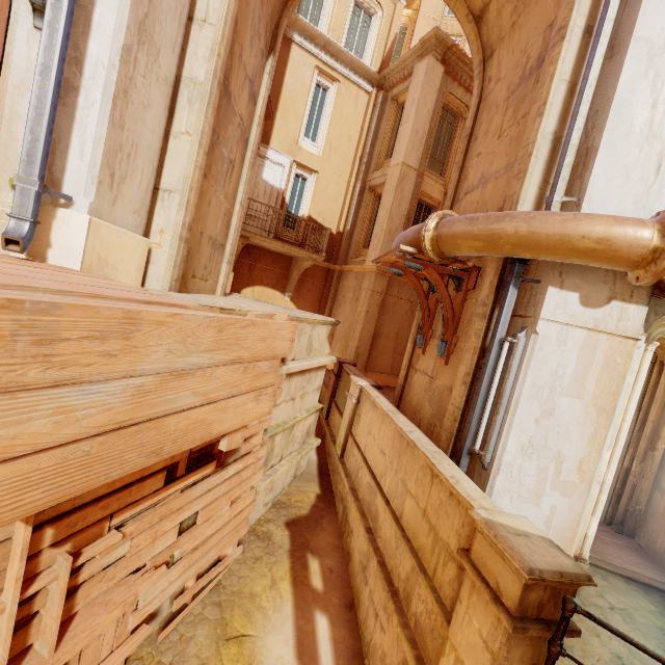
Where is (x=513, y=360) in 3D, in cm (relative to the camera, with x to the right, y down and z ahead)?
(219, 33, 402)

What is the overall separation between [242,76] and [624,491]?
31.0ft

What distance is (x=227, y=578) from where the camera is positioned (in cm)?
522

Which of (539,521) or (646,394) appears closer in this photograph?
(539,521)

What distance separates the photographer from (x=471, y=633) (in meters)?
2.82

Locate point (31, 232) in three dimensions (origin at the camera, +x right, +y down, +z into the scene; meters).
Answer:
(-2.25, -0.75, 2.49)

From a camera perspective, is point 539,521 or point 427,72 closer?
point 539,521

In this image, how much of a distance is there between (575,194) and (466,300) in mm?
1862

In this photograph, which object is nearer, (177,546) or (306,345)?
(177,546)

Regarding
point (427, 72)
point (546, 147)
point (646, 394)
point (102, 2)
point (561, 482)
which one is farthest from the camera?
point (427, 72)

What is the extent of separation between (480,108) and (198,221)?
5.79 meters

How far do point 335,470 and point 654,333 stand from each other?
6.55 metres

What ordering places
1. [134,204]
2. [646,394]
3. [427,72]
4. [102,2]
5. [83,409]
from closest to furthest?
[83,409], [102,2], [134,204], [646,394], [427,72]

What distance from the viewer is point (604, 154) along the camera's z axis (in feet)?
12.5

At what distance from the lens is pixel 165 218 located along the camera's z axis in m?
3.97

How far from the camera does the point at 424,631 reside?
3.56 meters

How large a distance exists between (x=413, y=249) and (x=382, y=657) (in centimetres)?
538

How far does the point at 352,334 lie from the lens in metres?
13.3

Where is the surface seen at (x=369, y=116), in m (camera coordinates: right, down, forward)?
(1.64, -9.57, 14.76)

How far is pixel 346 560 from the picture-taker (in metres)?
6.11

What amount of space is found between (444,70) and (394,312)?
9196 mm

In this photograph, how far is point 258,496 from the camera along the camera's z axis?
6.28m

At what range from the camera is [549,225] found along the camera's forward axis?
349cm
